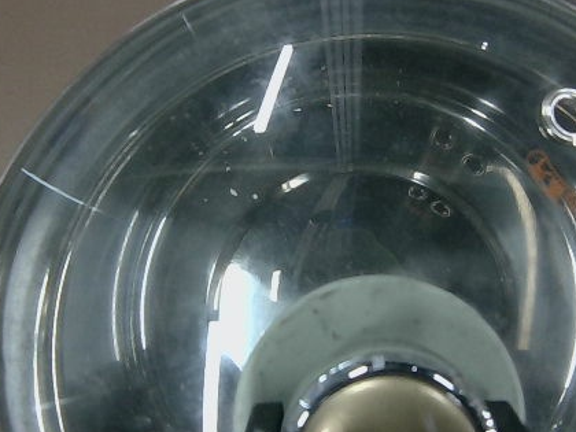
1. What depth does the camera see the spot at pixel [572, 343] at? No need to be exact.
~10 in
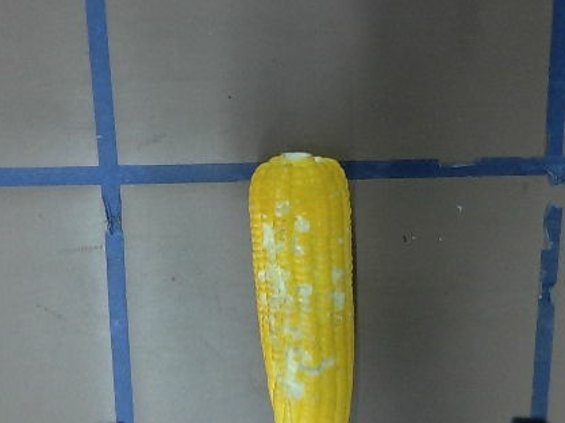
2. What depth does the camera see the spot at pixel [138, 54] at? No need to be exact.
~13 in
